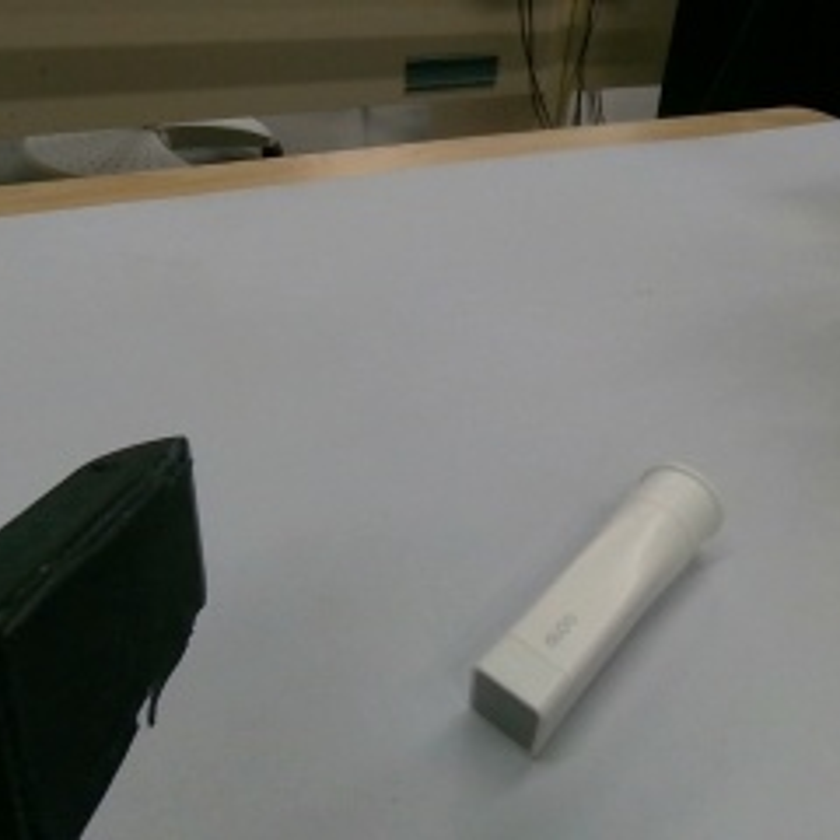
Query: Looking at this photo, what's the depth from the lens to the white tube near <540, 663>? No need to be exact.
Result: about 17 cm
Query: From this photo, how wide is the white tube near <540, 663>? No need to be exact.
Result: about 2 cm
